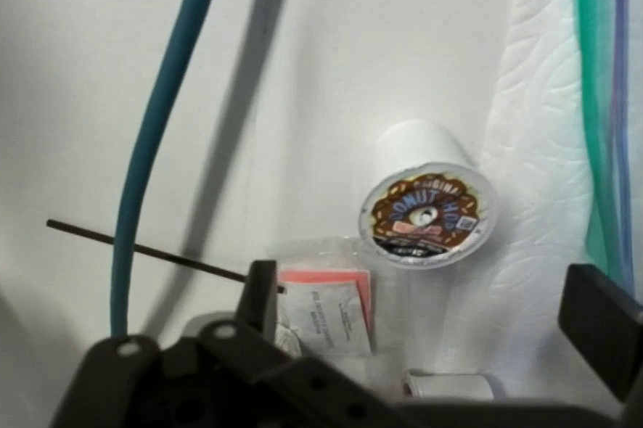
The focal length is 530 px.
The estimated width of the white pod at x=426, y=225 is 0.047 m.
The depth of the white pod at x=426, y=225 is 0.199 m.
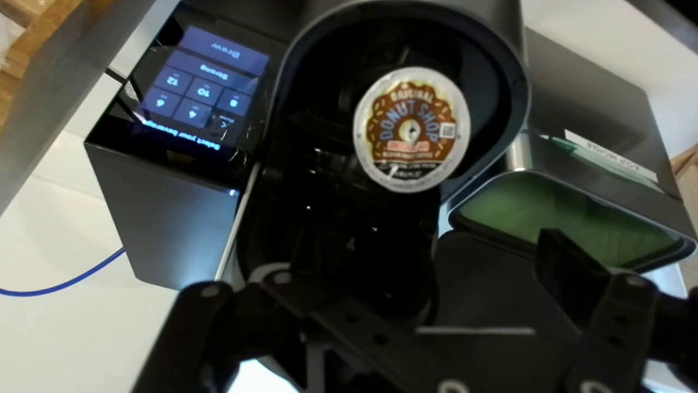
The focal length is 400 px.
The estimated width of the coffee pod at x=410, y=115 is 0.049 m.
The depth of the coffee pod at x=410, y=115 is 0.163 m.
